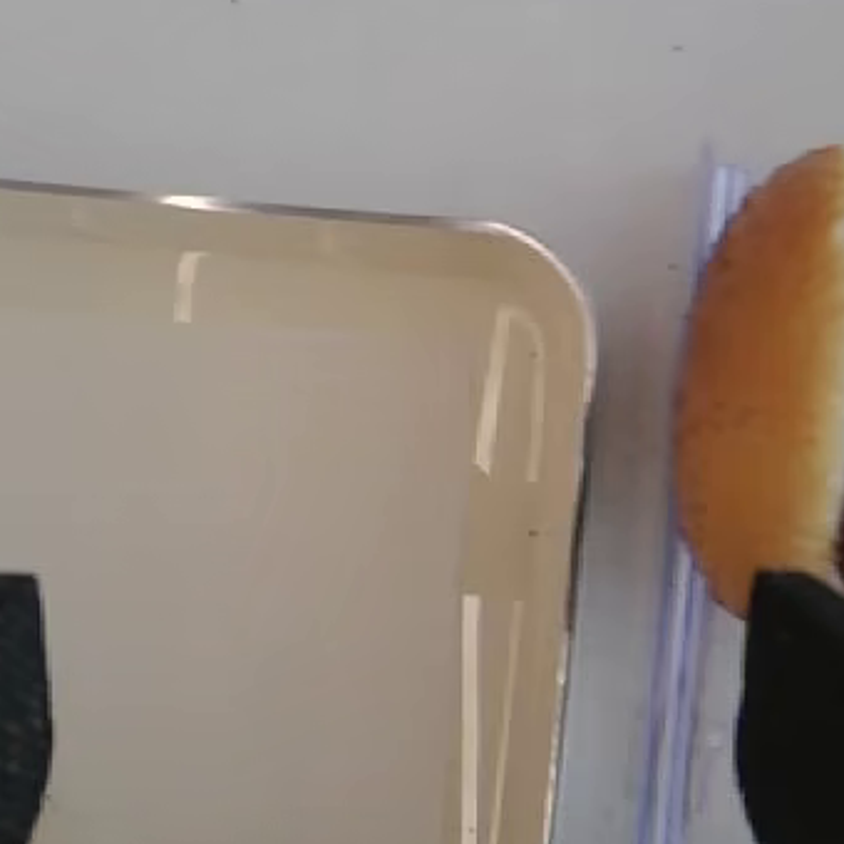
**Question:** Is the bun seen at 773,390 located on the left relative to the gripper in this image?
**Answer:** No

